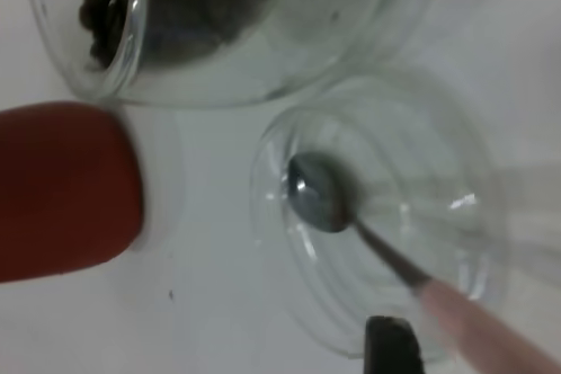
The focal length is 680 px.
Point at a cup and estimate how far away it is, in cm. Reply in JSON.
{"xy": [36, 183], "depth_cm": 32.6}
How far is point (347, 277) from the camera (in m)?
0.23
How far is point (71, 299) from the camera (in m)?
0.53
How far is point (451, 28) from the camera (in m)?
0.18
